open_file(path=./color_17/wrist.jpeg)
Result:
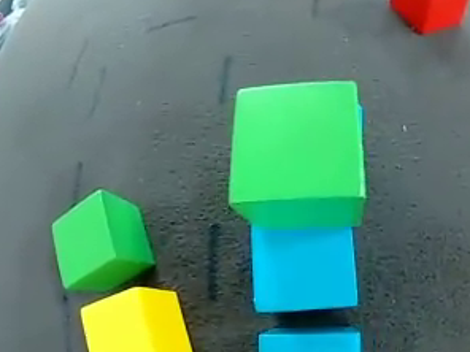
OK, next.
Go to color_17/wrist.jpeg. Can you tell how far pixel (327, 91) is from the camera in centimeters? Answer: Around 7.6 centimeters
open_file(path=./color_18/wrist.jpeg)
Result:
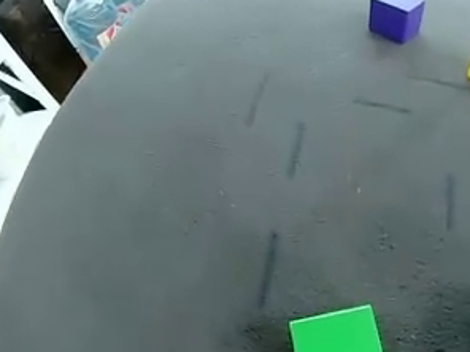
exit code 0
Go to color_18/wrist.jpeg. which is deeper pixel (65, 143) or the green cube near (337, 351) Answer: Pixel (65, 143)
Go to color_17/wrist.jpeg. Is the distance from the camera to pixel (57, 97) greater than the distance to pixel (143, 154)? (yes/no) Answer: Yes
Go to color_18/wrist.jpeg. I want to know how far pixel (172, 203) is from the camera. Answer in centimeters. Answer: Around 18.1 centimeters
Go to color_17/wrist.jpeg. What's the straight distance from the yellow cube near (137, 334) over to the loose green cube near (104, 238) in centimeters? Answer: Around 3.7 centimeters
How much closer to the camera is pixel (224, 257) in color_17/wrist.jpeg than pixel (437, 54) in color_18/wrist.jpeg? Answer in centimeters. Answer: 7.0 centimeters
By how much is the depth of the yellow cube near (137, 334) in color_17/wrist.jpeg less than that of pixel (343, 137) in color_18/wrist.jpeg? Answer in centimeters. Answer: 7.7 centimeters
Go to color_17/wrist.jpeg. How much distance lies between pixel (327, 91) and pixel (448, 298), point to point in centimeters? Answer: Around 8.8 centimeters
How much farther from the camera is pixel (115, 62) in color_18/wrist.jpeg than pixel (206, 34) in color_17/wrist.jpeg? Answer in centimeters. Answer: 9.6 centimeters
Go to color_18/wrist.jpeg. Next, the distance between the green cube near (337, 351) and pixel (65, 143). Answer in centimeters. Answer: Around 23.7 centimeters
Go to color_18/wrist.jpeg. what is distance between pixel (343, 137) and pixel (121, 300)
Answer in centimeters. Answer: Around 14.7 centimeters
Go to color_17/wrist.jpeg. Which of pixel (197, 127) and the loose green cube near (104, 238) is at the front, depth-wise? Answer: The loose green cube near (104, 238)
